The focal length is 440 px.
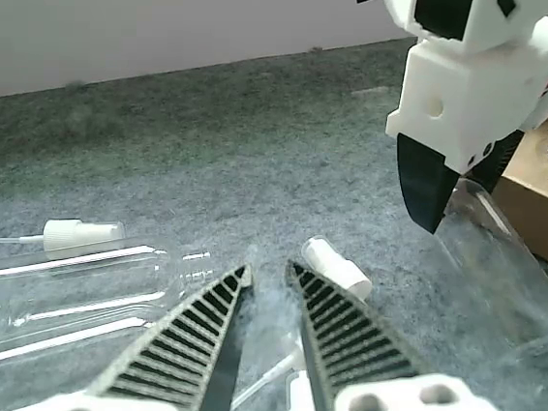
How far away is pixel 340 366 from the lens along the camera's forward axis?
0.088 metres

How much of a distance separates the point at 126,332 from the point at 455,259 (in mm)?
189

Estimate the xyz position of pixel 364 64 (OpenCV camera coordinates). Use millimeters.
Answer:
(92, -143, 443)

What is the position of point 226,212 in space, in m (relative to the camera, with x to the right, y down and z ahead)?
(-0.032, 0.004, 0.290)

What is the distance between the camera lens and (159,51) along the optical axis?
1.384ft

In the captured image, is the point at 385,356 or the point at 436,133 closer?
the point at 385,356

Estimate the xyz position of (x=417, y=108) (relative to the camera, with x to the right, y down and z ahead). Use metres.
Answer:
(0.056, -0.038, 0.171)

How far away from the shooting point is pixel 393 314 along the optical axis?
23.2 cm

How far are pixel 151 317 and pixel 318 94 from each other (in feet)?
0.843

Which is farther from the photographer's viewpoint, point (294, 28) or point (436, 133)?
point (294, 28)

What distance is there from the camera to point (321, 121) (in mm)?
368

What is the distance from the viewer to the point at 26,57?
0.392 m

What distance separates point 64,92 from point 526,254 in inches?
15.65

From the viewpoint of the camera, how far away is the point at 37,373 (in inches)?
8.26

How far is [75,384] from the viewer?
20.6cm

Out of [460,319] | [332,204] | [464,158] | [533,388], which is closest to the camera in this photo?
[464,158]

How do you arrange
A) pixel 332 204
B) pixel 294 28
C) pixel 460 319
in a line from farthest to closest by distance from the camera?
pixel 294 28, pixel 332 204, pixel 460 319

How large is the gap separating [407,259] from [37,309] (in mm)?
209

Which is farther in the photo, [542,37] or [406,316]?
[406,316]

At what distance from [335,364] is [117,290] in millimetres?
186

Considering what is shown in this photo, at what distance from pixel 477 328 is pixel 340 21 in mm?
344

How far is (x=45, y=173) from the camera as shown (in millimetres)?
322

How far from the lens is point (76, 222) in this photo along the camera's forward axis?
0.256 m
